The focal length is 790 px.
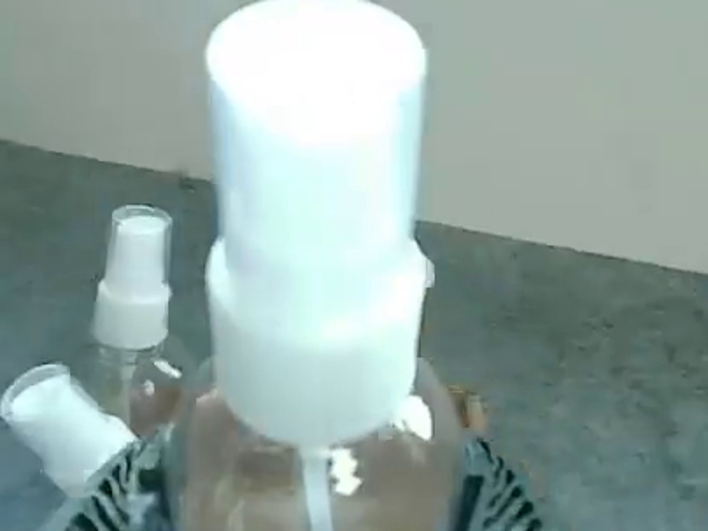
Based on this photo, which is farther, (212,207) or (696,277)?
(212,207)

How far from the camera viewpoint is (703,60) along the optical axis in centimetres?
37.5

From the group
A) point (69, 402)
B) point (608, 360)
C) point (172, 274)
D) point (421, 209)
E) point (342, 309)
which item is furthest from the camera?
point (421, 209)

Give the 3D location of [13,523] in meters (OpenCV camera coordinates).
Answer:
(-0.141, 0.106, 0.320)

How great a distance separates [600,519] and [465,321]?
0.12 metres

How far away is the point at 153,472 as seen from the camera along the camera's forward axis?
108 mm

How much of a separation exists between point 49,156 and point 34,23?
0.281 ft

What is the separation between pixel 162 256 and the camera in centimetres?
24.5

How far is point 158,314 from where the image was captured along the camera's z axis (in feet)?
0.82

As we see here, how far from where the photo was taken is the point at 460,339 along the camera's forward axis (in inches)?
15.91

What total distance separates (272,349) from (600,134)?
35.5 cm

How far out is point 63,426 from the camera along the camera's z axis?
0.19 metres

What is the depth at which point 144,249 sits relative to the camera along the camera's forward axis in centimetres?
24.1

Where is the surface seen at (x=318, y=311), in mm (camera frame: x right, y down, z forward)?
(-4, 5, 90)

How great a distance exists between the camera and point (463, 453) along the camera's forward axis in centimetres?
11.4

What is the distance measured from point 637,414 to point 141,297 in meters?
0.24

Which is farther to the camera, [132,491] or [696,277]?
[696,277]

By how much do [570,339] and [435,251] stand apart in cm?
9.3

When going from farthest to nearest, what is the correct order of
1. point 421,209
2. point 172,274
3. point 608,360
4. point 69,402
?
point 421,209 → point 172,274 → point 608,360 → point 69,402

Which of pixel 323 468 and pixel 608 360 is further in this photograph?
pixel 608 360

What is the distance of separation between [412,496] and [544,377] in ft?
0.95

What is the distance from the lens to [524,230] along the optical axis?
0.46 m

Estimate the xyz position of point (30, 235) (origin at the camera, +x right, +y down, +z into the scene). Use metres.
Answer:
(-0.188, -0.017, 0.459)
